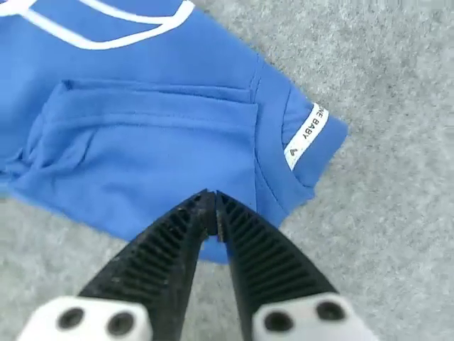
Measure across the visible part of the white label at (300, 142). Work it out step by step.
True span ≈ 3.7 cm
Edges: (287, 163), (323, 108)
Apparent span = √((323 − 287)² + (163 − 108)²) = 66 px
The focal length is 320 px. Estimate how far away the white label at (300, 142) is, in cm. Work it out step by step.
Distance = focal length × true span / apparent span = 320 × 3.7 / 66 = 17.9 cm
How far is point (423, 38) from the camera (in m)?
0.214
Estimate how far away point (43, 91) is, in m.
0.165
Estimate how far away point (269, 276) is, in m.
0.090
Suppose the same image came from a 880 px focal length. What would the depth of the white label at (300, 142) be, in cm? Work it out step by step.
Distance = focal length × true span / apparent span = 880 × 3.7 / 66 = 49.3 cm
